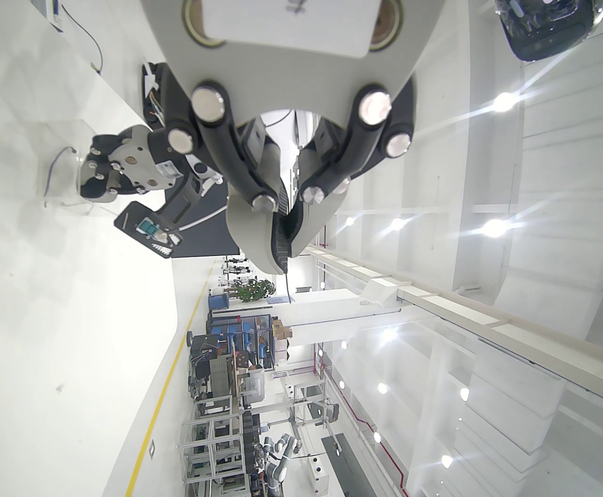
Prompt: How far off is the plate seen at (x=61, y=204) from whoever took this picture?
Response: about 0.26 m

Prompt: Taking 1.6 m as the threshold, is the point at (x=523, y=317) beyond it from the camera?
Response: yep

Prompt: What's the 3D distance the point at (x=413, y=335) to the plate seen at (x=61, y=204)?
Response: about 4.55 m

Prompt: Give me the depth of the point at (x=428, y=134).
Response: about 3.28 m

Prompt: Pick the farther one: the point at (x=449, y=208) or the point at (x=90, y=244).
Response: the point at (x=449, y=208)

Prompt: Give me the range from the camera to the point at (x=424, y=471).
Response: about 3.23 m

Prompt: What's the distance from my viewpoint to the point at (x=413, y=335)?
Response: about 3.84 m

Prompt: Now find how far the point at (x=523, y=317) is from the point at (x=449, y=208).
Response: about 1.64 m

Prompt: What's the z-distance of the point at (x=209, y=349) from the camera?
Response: about 3.97 m

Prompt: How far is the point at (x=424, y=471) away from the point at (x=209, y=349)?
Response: about 4.05 m

